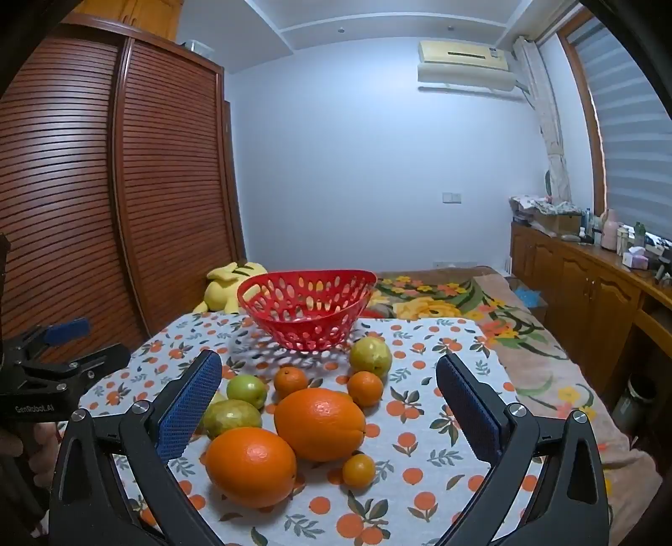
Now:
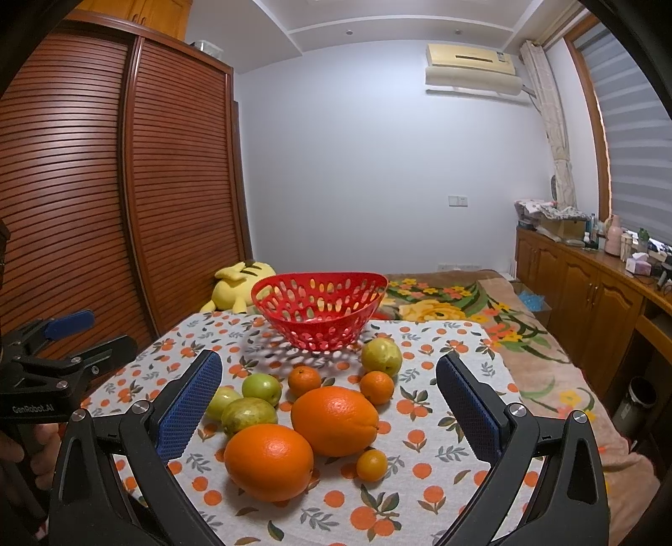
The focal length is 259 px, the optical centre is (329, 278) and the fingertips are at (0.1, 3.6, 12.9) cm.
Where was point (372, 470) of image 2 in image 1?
[359, 476]
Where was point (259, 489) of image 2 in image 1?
[240, 494]
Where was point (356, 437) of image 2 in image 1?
[340, 441]
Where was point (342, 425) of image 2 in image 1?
[324, 429]
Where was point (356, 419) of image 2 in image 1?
[340, 422]
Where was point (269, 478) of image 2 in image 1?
[250, 483]
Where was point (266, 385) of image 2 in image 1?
[250, 387]
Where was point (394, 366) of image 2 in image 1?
[383, 366]
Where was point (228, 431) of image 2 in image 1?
[210, 434]
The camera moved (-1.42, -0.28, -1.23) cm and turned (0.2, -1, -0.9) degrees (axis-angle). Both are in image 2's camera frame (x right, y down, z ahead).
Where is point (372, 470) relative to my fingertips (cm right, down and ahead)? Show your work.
In image 1: (359, 476)
Lens distortion: too large to triangulate
Estimated depth ~ 19.8 cm
Right of the camera ~ 4.2 cm
Down from the camera ~ 18.6 cm
From the fingertips = (right, down, depth) - fingertips = (4.2, 18.6, 19.8) - (0.1, 3.6, 12.9) = (4.1, 15.0, 6.9) cm
Between the fingers? no
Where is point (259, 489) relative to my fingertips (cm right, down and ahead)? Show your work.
In image 1: (240, 494)
Lens distortion: too large to triangulate
Estimated depth ~ 15.7 cm
Right of the camera ~ -5.8 cm
Down from the camera ~ 17.6 cm
From the fingertips = (right, down, depth) - fingertips = (-5.8, 17.6, 15.7) - (0.1, 3.6, 12.9) = (-5.9, 14.0, 2.8) cm
Between the fingers? no
